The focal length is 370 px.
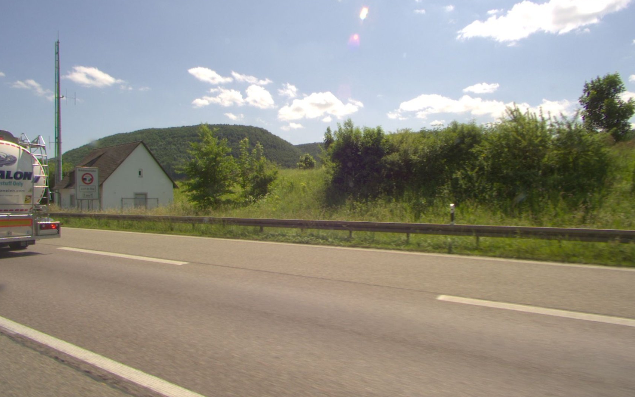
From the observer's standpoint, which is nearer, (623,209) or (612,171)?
(623,209)

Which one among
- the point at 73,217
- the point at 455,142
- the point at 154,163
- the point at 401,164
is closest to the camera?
the point at 455,142

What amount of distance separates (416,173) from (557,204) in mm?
6175

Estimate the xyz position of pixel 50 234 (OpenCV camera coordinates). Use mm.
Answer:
(-7571, 974, 10455)

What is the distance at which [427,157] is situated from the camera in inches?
644

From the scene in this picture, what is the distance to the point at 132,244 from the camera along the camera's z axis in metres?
12.6

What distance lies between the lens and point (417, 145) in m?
17.0

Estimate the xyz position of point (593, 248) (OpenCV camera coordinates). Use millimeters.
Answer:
(6748, 1167, 8931)

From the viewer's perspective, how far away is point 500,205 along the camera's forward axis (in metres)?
13.9

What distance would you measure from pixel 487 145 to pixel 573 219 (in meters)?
4.73

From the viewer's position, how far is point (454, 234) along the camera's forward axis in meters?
10.6

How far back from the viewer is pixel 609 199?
12369 mm

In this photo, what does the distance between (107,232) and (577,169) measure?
67.8 ft

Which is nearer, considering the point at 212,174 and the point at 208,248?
the point at 208,248

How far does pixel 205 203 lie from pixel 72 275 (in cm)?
1800

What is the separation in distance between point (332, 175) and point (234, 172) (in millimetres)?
7609

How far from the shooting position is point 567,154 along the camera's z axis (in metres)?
14.2

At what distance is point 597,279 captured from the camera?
6.95 meters

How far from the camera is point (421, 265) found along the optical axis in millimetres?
8576

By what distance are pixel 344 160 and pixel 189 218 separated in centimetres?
809

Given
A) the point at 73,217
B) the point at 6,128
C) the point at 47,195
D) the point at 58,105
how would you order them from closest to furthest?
the point at 6,128
the point at 47,195
the point at 73,217
the point at 58,105

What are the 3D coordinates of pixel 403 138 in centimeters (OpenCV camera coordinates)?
(429, -287, 1817)

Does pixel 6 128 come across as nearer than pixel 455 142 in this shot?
Yes
